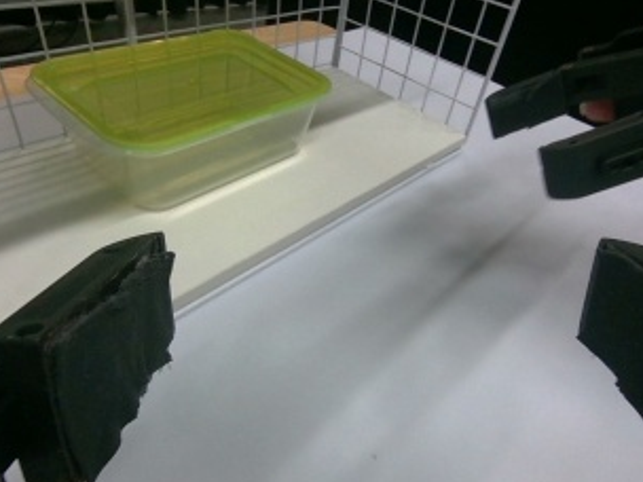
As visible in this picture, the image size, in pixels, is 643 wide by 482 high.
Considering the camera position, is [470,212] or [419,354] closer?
[419,354]

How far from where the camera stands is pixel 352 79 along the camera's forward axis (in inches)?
17.18

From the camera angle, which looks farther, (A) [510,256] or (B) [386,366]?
(A) [510,256]

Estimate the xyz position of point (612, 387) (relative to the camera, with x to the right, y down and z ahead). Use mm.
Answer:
(149, 75, 230)

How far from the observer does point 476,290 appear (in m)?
0.269

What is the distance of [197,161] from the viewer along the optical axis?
0.253 metres

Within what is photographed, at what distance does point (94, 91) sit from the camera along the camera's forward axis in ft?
0.953

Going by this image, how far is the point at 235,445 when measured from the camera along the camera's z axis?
0.606 feet

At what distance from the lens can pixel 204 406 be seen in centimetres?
19.5

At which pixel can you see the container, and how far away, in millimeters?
(178, 104), 325 millimeters

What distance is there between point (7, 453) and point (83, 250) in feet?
0.617

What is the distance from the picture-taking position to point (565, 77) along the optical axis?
222mm

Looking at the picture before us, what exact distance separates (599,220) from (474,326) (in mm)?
170

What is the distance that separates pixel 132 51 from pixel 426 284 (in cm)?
23.9

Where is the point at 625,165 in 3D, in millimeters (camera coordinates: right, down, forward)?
(115, -28, 169)

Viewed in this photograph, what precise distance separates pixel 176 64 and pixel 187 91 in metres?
0.019

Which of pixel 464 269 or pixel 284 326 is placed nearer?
pixel 284 326

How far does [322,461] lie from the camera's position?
0.604 feet
